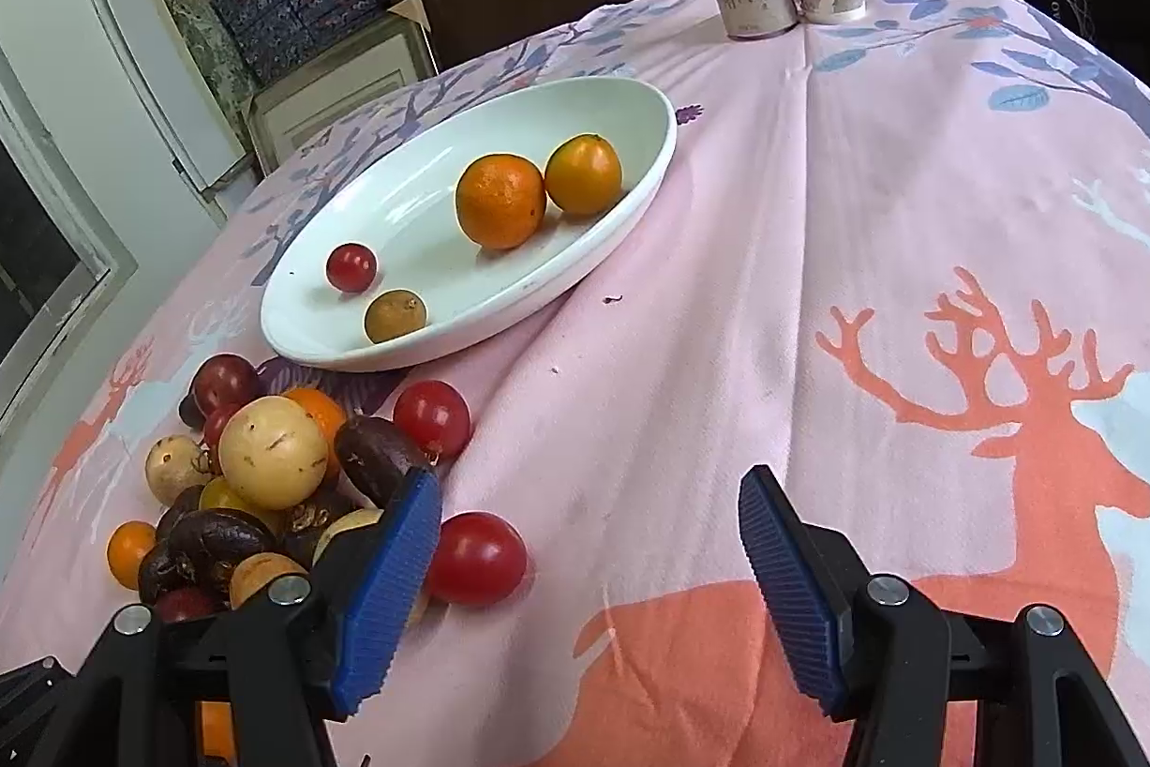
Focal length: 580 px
**Question:** Do you know how wide the orange at (497, 200) is? Round it.
**Answer:** The orange at (497, 200) is roughly 4 cm across.

**Question:** I'd like to know the distance between the white plate at (393, 208) and the orange at (497, 200). Round it.
**Answer:** The white plate at (393, 208) and the orange at (497, 200) sit about 16 cm from each other.

**Question:** Seen from the camera, which is farther off, the orange at (497, 200) or the cherry tomato at (482, 556)?
**Answer:** Depth comparison of the orange at (497, 200) and the cherry tomato at (482, 556): the farther is the orange.

